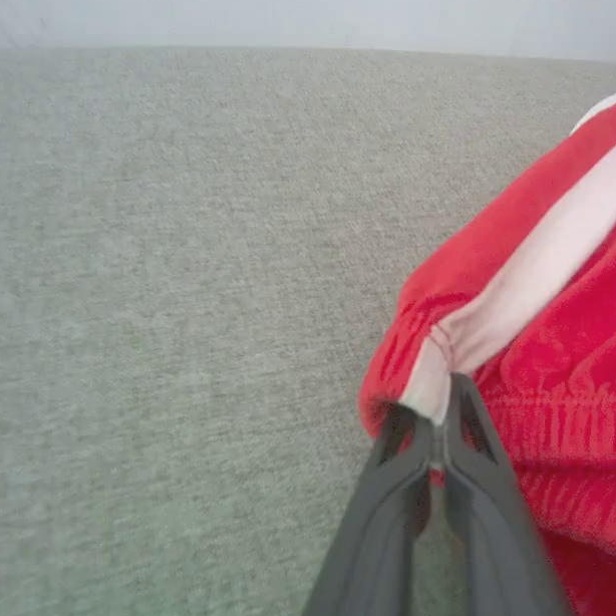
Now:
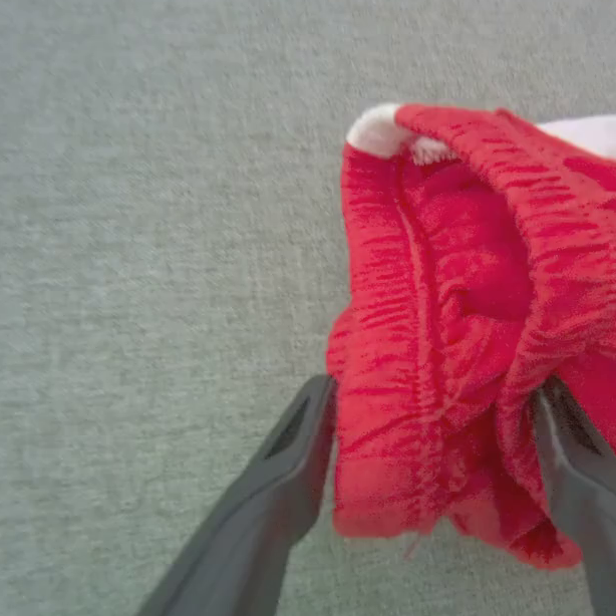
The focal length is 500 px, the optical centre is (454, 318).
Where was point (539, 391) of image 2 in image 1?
moved
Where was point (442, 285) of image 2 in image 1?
moved
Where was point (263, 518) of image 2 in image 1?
on the gripper
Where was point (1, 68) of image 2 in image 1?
out of view
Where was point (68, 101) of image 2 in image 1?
out of view
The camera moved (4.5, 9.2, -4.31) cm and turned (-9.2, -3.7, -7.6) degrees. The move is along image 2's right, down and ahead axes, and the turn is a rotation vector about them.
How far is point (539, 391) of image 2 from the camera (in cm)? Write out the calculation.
Match in image 1: it moved, so can't triangulate
Depth ≈ 9.6 cm
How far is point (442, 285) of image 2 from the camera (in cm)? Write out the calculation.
Match in image 1: it moved, so can't triangulate
Depth ≈ 11.0 cm
